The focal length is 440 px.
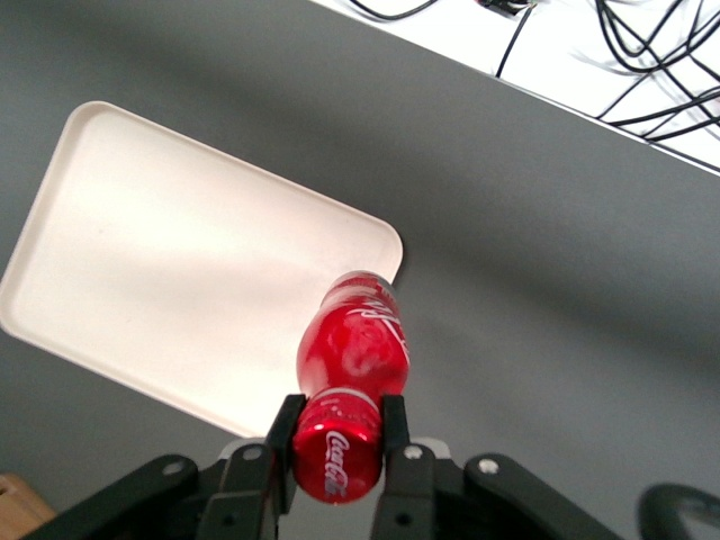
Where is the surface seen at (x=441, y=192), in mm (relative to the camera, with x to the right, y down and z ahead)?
(79, -80, 448)

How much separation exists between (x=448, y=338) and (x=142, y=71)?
1.386ft

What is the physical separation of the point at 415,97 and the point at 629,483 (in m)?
0.464

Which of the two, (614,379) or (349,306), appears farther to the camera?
(614,379)

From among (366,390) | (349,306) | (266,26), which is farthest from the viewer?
(266,26)

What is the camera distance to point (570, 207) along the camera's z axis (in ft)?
1.471

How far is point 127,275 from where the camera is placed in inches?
17.78

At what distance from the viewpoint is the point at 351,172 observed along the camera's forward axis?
1.470 ft

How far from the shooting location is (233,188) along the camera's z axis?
0.449 meters

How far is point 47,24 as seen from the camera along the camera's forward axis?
445 mm

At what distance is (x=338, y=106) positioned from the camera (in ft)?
1.464

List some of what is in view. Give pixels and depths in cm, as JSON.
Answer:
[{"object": "tray", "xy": [169, 259], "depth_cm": 45.1}, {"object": "bottle", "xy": [353, 350], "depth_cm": 16.0}]

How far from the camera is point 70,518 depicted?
86 mm

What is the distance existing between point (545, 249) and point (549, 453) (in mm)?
216

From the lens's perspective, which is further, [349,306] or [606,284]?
[606,284]

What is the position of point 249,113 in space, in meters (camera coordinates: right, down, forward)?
(-0.120, -0.163, 0.447)

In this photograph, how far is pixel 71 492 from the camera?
456 millimetres

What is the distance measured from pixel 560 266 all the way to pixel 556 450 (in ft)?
0.640
